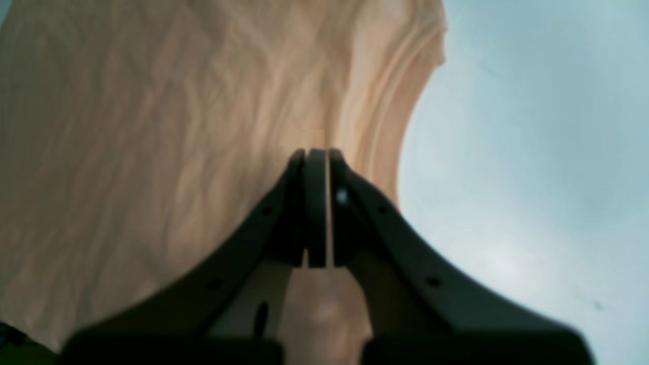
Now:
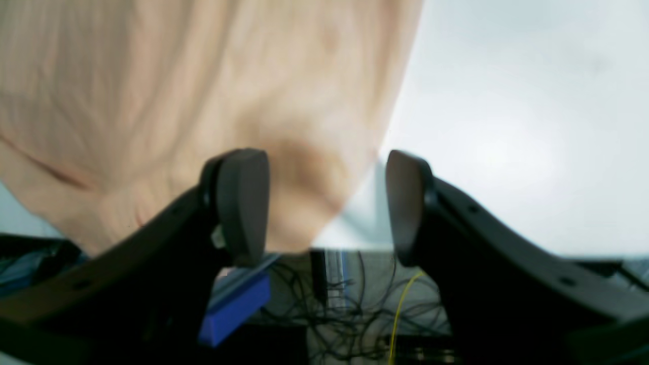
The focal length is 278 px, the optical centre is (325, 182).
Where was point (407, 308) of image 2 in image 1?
out of view
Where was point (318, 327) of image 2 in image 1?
out of view
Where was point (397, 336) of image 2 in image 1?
out of view
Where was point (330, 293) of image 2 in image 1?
out of view
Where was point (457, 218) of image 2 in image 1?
on the gripper
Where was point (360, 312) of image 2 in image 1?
out of view
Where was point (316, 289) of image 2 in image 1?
out of view
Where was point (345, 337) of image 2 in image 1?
out of view
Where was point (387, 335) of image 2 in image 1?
out of view
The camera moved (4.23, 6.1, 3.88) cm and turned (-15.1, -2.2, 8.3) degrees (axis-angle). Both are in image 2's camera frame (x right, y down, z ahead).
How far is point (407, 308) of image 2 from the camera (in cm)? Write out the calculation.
In image 1: out of view, so can't triangulate
Estimated depth ~ 89.2 cm
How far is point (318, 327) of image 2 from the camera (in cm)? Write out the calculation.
In image 1: out of view, so can't triangulate
Estimated depth ~ 99.6 cm
